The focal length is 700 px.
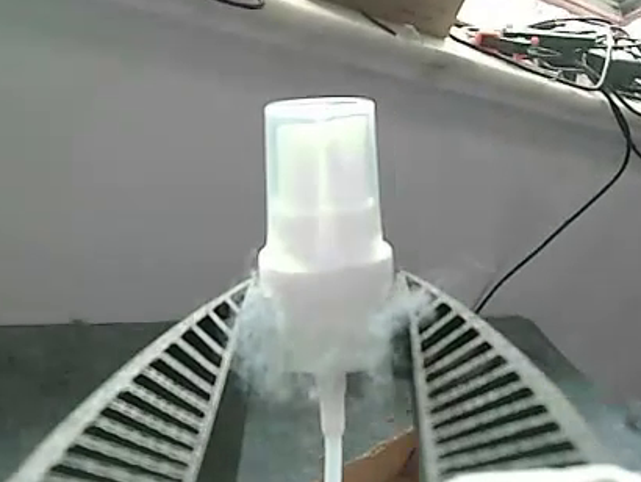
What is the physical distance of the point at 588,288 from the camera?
0.892 m

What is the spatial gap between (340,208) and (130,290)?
43.0 centimetres

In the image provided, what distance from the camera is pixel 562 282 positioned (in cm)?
85.0

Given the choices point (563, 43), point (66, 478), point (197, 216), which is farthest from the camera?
point (563, 43)

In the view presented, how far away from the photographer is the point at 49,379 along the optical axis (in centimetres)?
47.3

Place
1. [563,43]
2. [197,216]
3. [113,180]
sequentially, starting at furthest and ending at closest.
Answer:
[563,43] → [197,216] → [113,180]

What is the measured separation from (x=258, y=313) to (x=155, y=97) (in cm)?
35.4

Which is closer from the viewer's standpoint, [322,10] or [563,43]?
[322,10]

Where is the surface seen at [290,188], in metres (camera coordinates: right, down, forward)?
(-0.005, -0.009, 0.119)

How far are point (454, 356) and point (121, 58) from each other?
36.6cm

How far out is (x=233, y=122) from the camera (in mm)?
490

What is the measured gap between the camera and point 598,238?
83.7 cm

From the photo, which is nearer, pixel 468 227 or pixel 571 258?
pixel 468 227

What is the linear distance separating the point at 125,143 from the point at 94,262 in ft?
0.301

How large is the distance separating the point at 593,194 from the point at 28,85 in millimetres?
606

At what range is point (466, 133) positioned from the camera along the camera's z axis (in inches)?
24.53

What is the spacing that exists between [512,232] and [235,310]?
65.3cm

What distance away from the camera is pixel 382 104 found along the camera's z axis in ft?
1.812

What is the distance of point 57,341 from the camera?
20.01 inches

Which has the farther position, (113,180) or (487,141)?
(487,141)

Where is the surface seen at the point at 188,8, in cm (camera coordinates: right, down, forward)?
(-7.9, -13.9, 41.6)

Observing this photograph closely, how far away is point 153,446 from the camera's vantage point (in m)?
0.096

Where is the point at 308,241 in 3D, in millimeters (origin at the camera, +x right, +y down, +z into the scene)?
(-2, 0, 120)
